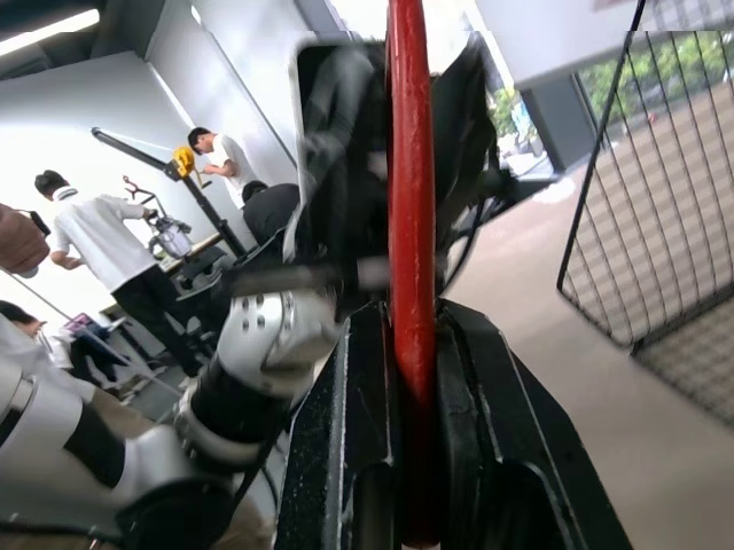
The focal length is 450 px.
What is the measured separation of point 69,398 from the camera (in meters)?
0.271

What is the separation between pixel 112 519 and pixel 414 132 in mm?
298

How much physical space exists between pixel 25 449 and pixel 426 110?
279mm

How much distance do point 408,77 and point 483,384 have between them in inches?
1.84

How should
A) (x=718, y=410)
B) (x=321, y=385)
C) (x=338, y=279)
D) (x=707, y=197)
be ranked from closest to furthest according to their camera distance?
(x=321, y=385), (x=338, y=279), (x=718, y=410), (x=707, y=197)

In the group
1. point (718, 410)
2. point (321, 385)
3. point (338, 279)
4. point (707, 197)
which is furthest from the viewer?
point (707, 197)

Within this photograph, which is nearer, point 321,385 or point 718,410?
point 321,385

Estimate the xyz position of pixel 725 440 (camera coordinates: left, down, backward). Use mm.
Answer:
(-175, 80, -214)

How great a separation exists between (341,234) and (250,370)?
154 millimetres

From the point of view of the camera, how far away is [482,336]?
72 millimetres

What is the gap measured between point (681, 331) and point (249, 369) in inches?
10.35

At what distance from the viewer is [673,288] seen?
30.8cm

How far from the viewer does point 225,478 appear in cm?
28.3

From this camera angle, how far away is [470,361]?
0.068 meters

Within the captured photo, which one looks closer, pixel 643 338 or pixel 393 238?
pixel 393 238

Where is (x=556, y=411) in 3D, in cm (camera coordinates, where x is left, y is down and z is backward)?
(-2.7, 1.9, -6.1)

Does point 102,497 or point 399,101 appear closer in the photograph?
point 399,101

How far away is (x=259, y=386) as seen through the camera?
265 millimetres

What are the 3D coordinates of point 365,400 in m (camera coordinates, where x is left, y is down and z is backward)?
(-0.001, 0.017, -0.061)

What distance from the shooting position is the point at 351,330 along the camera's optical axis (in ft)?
0.246

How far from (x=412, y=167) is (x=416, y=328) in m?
0.024

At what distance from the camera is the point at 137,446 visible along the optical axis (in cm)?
28.5

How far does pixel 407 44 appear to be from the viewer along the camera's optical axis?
7.2 centimetres
